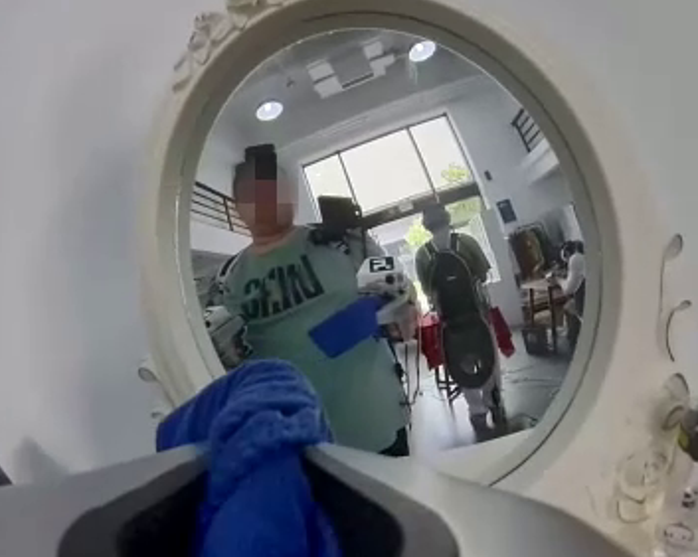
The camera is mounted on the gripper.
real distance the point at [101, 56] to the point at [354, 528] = 74.2cm
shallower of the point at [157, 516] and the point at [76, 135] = the point at [157, 516]
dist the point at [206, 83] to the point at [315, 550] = 43.0cm
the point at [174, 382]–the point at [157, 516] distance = 28.9cm
